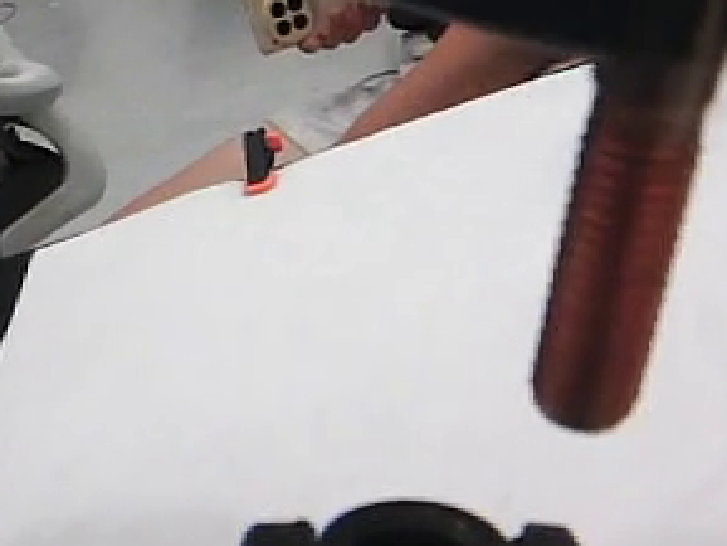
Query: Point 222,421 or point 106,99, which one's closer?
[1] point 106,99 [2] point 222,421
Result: [2]
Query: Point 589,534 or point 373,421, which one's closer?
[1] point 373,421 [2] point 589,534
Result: [2]
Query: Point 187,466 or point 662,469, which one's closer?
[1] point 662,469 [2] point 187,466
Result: [1]
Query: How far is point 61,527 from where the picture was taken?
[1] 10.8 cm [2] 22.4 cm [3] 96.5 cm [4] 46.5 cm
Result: [4]
